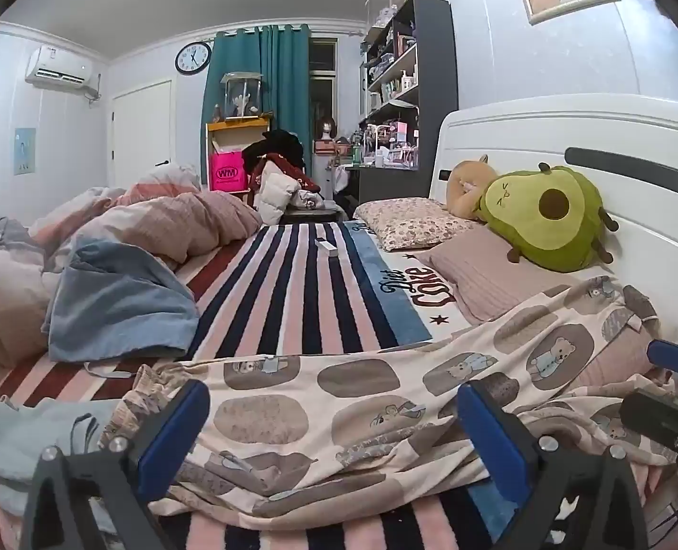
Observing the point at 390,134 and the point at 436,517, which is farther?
the point at 390,134

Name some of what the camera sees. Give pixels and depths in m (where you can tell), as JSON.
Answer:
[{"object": "striped blanket", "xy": [317, 291], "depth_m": 0.678}, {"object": "avocado plush", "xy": [545, 215], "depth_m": 0.564}, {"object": "white headboard", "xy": [574, 134]}, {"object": "small white box", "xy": [325, 247], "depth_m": 0.965}, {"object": "blue cloth", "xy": [118, 305], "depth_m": 0.408}, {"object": "crumpled duvet", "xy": [113, 234]}]

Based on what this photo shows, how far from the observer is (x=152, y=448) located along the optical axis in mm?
59

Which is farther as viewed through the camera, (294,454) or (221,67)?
(221,67)

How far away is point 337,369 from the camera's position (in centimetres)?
38.4

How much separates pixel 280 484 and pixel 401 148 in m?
2.081

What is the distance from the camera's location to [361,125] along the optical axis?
107.31 inches

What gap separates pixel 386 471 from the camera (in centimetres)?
22.0

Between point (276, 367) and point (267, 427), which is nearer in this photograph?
point (267, 427)

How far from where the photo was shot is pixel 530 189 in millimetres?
612

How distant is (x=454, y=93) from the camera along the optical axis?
1.360 metres

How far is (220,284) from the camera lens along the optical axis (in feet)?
2.314

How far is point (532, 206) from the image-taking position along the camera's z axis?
1.958 ft

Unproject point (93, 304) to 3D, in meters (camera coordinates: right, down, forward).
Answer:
(-0.427, 0.042, 0.373)

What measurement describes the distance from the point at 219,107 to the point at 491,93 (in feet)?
8.099

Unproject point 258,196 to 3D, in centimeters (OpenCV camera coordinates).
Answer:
(-58.5, -58.6, 203.6)

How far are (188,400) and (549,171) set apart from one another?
0.846 m

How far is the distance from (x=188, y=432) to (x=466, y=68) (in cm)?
185.9
